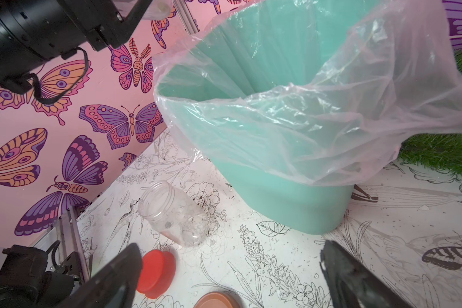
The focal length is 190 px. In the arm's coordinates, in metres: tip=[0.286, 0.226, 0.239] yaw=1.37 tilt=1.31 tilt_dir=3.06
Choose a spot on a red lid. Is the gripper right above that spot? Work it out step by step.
Red lid: pixel (157, 271)
Going straight down, the gripper lands: below the image
Gap right in the image: about -0.228 m
Gap up in the image: about 0.066 m
Image right, in the arm's axes = (cos(yaw), sin(yaw)) = (cos(1.37), sin(1.37)) = (0.199, 0.980)
Image up, in the arm's axes = (-sin(yaw), cos(yaw)) = (-0.980, 0.199)
Move = gap right * image right + gap up * image up = -0.228 * (0.199, 0.980) + 0.066 * (-0.980, 0.199) = (-0.110, -0.210) m
New position = tip + move = (0.286, 0.226) + (-0.110, -0.210) = (0.176, 0.016) m
Length of the move = sqrt((-0.110)^2 + (-0.210)^2) = 0.237 m
Lined up (within 0.02 m)? 0.237 >= 0.02, so no
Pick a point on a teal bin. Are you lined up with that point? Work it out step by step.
Teal bin: pixel (286, 209)
Going straight down, the gripper lands: below the image
Gap right in the image: about 0.017 m
Gap up in the image: about 0.097 m
Image right, in the arm's axes = (cos(yaw), sin(yaw)) = (cos(1.37), sin(1.37)) = (0.199, 0.980)
Image up, in the arm's axes = (-sin(yaw), cos(yaw)) = (-0.980, 0.199)
Move = gap right * image right + gap up * image up = 0.017 * (0.199, 0.980) + 0.097 * (-0.980, 0.199) = (-0.092, 0.036) m
New position = tip + move = (0.286, 0.226) + (-0.092, 0.036) = (0.194, 0.262) m
Length of the move = sqrt((-0.092)^2 + 0.036^2) = 0.099 m
Lined up (within 0.02 m)? 0.099 >= 0.02, so no
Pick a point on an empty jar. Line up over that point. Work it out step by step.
Empty jar: pixel (173, 213)
Going straight down, the gripper lands: below the image
Gap right in the image: about -0.154 m
Gap up in the image: about 0.115 m
Image right, in the arm's axes = (cos(yaw), sin(yaw)) = (cos(1.37), sin(1.37)) = (0.199, 0.980)
Image up, in the arm's axes = (-sin(yaw), cos(yaw)) = (-0.980, 0.199)
Move = gap right * image right + gap up * image up = -0.154 * (0.199, 0.980) + 0.115 * (-0.980, 0.199) = (-0.143, -0.128) m
New position = tip + move = (0.286, 0.226) + (-0.143, -0.128) = (0.143, 0.098) m
Length of the move = sqrt((-0.143)^2 + (-0.128)^2) = 0.192 m
Lined up before the move (within 0.02 m)? 0.192 >= 0.02, so no
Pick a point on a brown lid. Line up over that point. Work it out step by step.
Brown lid: pixel (215, 304)
Going straight down, the gripper lands: below the image
Gap right in the image: about -0.116 m
Gap up in the image: about 0.018 m
Image right, in the arm's axes = (cos(yaw), sin(yaw)) = (cos(1.37), sin(1.37)) = (0.199, 0.980)
Image up, in the arm's axes = (-sin(yaw), cos(yaw)) = (-0.980, 0.199)
Move = gap right * image right + gap up * image up = -0.116 * (0.199, 0.980) + 0.018 * (-0.980, 0.199) = (-0.041, -0.110) m
New position = tip + move = (0.286, 0.226) + (-0.041, -0.110) = (0.245, 0.116) m
Length of the move = sqrt((-0.041)^2 + (-0.110)^2) = 0.117 m
Lined up before the move (within 0.02 m)? 0.117 >= 0.02, so no
